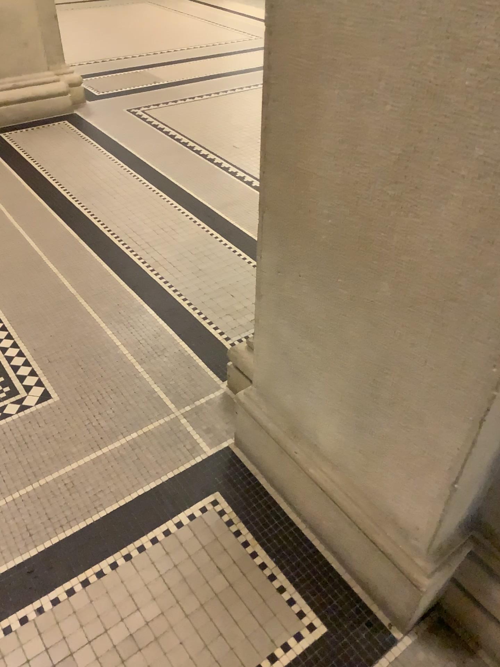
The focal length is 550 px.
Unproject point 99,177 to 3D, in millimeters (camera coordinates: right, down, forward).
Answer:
(-912, -907, 3340)

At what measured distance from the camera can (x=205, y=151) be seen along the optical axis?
12.1 ft

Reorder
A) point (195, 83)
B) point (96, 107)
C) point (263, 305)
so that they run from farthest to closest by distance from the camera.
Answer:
point (195, 83), point (96, 107), point (263, 305)

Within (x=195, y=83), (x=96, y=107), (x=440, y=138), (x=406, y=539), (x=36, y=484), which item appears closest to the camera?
(x=440, y=138)

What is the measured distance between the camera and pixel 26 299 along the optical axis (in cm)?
235

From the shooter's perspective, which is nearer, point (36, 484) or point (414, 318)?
point (414, 318)

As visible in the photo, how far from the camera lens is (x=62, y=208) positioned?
3004 millimetres

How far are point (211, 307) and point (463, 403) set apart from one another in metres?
1.49

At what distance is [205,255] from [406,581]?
1.78m

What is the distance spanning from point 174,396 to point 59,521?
563mm

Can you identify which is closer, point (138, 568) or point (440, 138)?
point (440, 138)

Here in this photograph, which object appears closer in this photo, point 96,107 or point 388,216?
point 388,216

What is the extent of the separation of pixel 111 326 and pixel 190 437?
676 millimetres

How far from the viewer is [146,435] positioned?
179 cm

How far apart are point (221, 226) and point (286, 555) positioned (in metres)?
1.83

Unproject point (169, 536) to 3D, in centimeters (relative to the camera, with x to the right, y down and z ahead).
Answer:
(-22, 58, 151)

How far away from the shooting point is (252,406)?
5.25 ft

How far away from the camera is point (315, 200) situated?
107cm

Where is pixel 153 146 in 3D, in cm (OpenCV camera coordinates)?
(-65, -124, 376)

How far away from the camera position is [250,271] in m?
2.60

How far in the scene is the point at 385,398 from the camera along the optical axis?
1118mm

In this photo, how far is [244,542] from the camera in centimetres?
150

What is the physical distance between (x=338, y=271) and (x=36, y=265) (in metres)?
1.88
